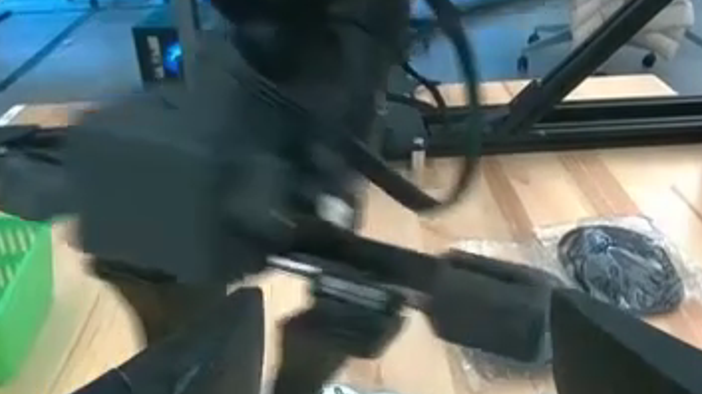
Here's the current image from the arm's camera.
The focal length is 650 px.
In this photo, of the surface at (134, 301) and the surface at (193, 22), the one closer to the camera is the surface at (134, 301).
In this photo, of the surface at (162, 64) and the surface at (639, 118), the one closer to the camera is the surface at (639, 118).
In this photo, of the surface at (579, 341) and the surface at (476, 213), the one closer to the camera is the surface at (579, 341).
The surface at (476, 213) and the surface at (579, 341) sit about 42.6 cm from each other.
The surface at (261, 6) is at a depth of 17.8 cm.
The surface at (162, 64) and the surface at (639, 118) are 216.7 cm apart.
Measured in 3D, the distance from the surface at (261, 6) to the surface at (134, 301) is 9.8 cm.
